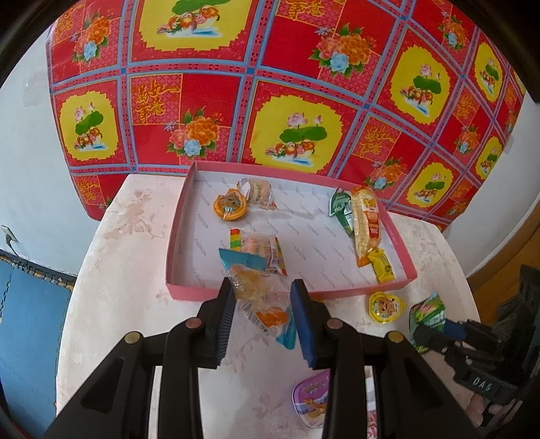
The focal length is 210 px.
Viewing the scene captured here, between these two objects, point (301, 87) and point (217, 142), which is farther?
point (217, 142)

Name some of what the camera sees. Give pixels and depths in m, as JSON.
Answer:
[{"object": "round marble-patterned table", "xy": [128, 270], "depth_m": 0.166}, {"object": "bright floral cloth", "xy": [286, 101], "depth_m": 0.203}]

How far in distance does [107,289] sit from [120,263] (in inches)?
1.17

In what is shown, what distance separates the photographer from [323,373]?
0.136 m

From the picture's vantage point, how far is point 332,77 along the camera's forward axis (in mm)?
177

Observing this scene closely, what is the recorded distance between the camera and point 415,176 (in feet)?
0.927

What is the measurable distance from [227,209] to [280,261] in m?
0.081

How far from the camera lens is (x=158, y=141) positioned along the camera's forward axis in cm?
22.6

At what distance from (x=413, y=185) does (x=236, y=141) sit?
1.049 ft

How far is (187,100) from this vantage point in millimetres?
190

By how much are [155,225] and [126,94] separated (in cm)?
16.5

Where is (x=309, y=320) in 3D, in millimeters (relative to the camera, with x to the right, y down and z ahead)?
(21, 39, 81)

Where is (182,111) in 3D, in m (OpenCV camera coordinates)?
(-0.092, -0.139, 0.199)

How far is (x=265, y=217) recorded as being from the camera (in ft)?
0.817

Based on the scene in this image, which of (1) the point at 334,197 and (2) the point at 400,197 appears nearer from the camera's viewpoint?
(1) the point at 334,197

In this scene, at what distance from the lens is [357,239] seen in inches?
9.45

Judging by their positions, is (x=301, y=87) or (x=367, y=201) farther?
(x=367, y=201)

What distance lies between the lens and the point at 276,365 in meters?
0.145
